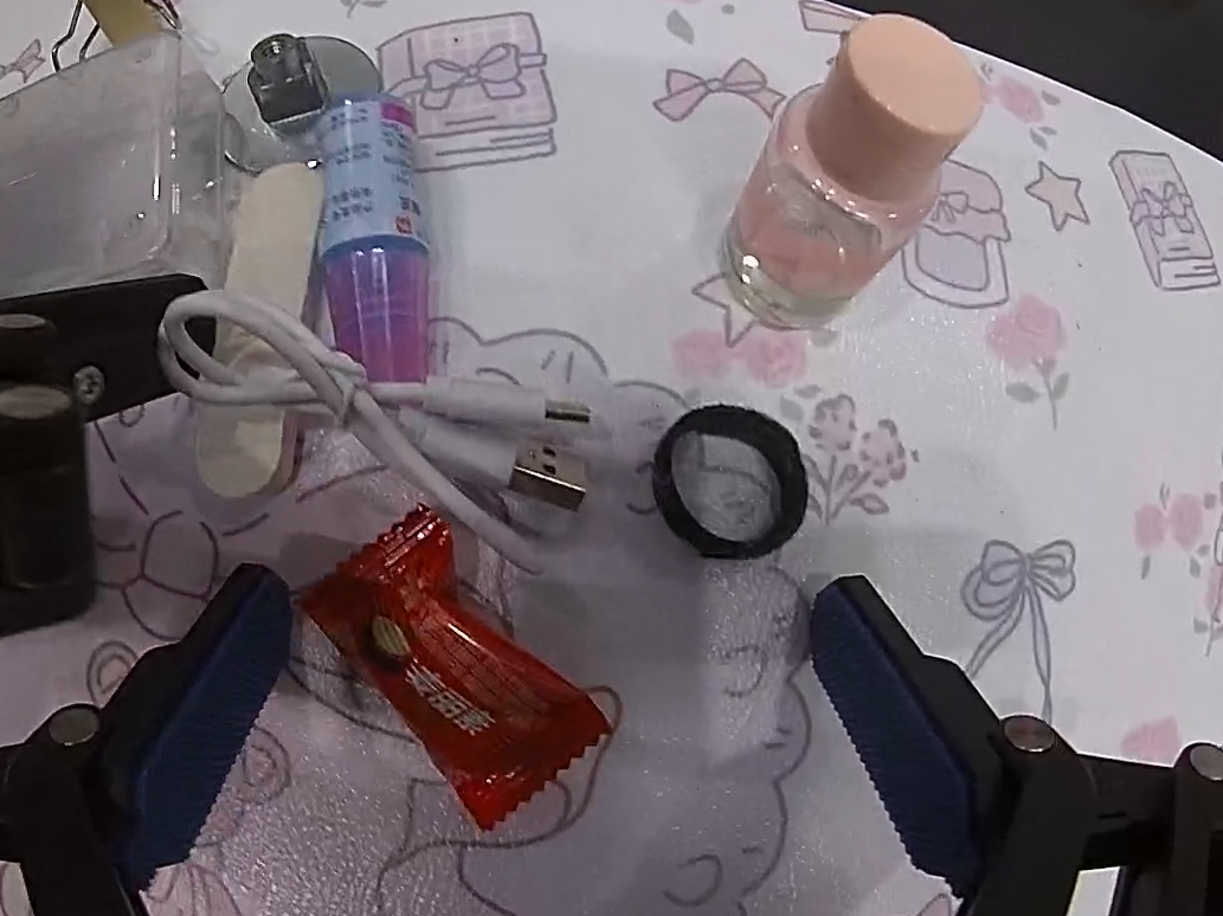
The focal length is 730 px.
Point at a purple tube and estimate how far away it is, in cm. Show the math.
Pixel: (369, 211)
Endpoints: (319, 239), (423, 236)
Size in the image = √((423 - 319)² + (239 - 236)²) = 104 px
Real size ≈ 1.8 cm
Depth = focal length × real size / size in the image = 730 × 1.8 / 104 = 12.6 cm
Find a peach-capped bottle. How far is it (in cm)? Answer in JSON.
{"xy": [843, 185], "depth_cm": 9.3}
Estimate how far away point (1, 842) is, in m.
0.05
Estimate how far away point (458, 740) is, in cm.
9.8
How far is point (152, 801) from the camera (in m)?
0.06
